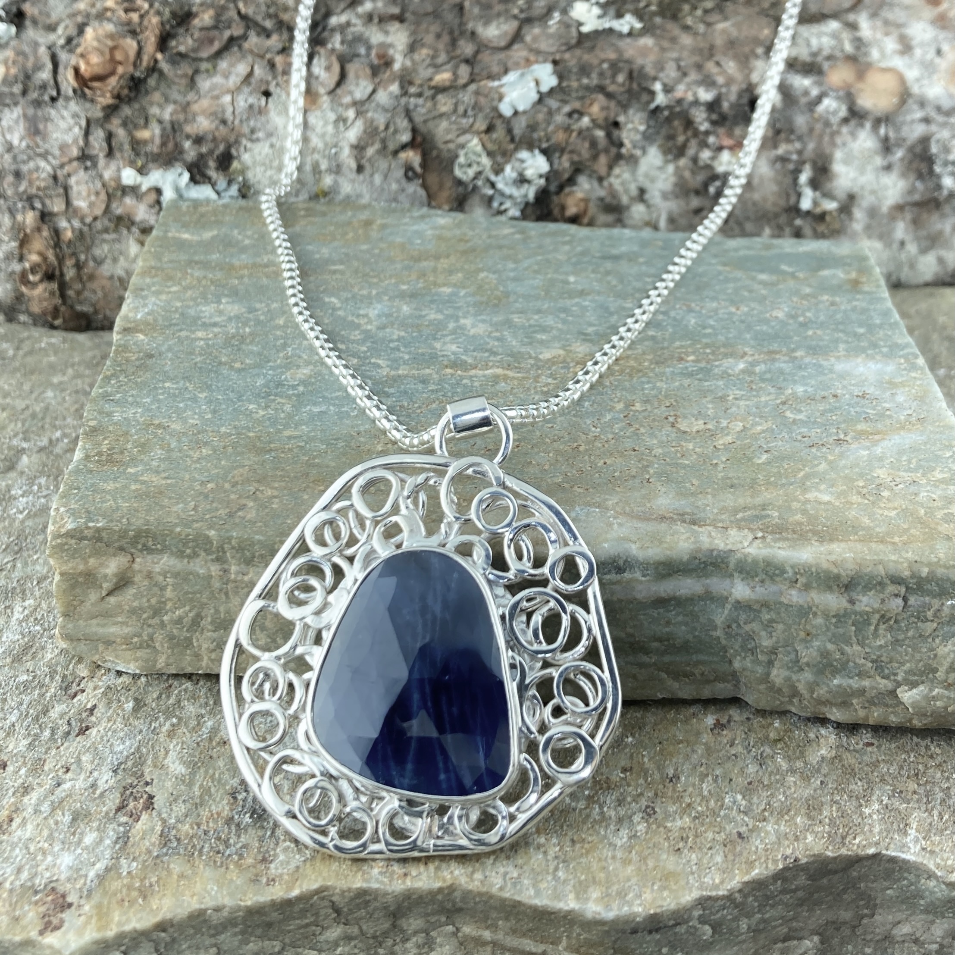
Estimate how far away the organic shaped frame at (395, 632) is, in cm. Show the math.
Opposite edges: (420, 455), (420, 855)
Real size: about 4.8 cm
Size in the image = 855 - 455 = 400 px
Focal length: about 1030 px
Distance from the camera = focal length * real size / size in the image = 1030 * 4.8 / 400 = 12.4 cm
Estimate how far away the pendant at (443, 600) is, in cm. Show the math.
Opposite edges: (243, 776), (587, 546)
Real size: about 5.0 cm
Size in the image = sqrt((587 - 243)^2 + (776 - 546)^2) = 414 px
Distance from the camera = focal length * real size / size in the image = 1030 * 5.0 / 414 = 12.4 cm
